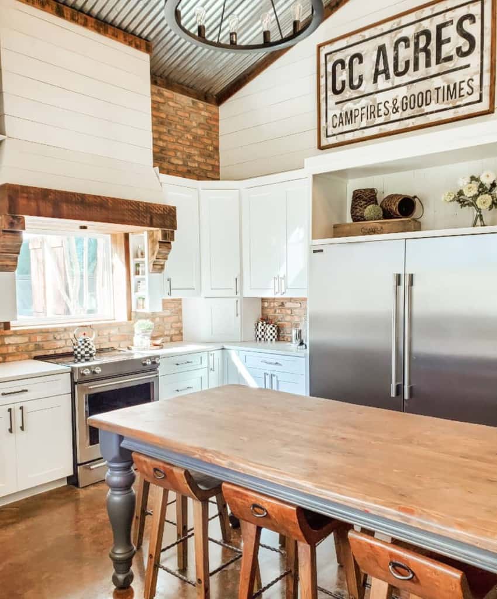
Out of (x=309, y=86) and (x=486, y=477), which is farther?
(x=309, y=86)

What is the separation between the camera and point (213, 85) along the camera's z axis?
5.50 metres

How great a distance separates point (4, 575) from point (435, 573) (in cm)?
241

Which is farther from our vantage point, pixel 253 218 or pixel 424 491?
pixel 253 218

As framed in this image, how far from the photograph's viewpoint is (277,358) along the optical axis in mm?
4594

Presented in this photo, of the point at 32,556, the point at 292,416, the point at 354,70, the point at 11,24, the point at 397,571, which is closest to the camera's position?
the point at 397,571

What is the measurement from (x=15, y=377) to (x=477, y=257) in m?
3.28

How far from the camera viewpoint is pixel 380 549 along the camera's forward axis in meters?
1.46

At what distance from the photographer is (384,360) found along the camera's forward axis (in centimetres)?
370

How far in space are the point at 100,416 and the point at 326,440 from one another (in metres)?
1.12

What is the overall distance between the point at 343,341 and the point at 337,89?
2.39 meters

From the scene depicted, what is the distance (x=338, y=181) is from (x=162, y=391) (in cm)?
253

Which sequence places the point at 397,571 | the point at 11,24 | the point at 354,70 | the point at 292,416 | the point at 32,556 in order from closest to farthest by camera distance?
the point at 397,571 < the point at 292,416 < the point at 32,556 < the point at 11,24 < the point at 354,70

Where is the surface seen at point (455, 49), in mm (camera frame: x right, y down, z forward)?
(1625, -1965, 3893)

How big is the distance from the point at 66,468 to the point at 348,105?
13.0ft

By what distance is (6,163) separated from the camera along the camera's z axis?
3539 millimetres

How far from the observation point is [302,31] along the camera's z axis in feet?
7.50

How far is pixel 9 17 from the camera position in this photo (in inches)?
142

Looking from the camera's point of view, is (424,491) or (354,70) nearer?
(424,491)

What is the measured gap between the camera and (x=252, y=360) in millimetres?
4793

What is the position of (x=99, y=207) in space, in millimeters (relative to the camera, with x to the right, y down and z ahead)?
(-1196, -732, 3963)

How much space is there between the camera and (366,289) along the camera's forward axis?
3.79 meters

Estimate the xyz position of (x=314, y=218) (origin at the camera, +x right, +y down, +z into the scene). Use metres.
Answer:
(0.57, -0.70, 4.29)
